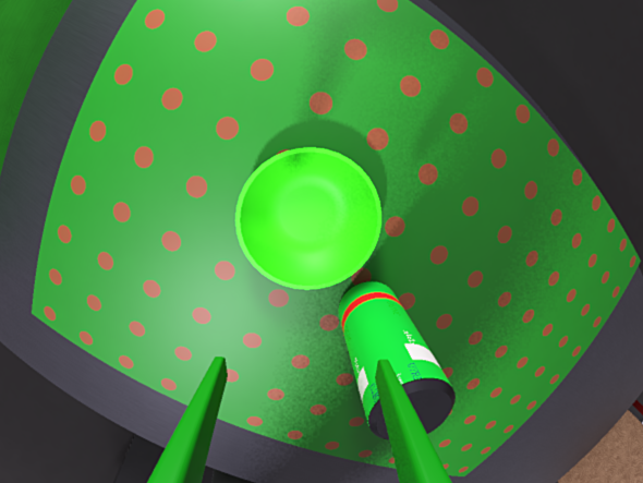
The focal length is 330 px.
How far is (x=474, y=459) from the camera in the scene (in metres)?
0.40

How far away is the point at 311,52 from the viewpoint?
21.8 centimetres

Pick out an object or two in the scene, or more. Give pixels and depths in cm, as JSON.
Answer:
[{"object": "can", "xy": [396, 341], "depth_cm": 19.1}, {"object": "bowl", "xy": [308, 218], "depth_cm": 25.4}]

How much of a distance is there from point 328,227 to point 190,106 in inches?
5.71

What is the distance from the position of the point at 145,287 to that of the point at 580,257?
467 millimetres

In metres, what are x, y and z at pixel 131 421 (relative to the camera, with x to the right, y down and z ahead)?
(-0.236, 0.226, 0.316)

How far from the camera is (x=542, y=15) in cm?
78.7

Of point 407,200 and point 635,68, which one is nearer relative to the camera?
point 407,200

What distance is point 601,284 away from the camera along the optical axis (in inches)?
12.60

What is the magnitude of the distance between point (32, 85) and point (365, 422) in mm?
500

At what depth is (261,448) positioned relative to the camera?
341mm

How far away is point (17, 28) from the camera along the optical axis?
0.20m

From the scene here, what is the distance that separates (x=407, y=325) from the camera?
212mm

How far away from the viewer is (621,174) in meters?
1.01

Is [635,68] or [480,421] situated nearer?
[480,421]

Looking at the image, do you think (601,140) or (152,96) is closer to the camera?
(152,96)

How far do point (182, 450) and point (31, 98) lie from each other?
322 mm

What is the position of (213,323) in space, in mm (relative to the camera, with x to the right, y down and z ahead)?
(-98, 75, 279)
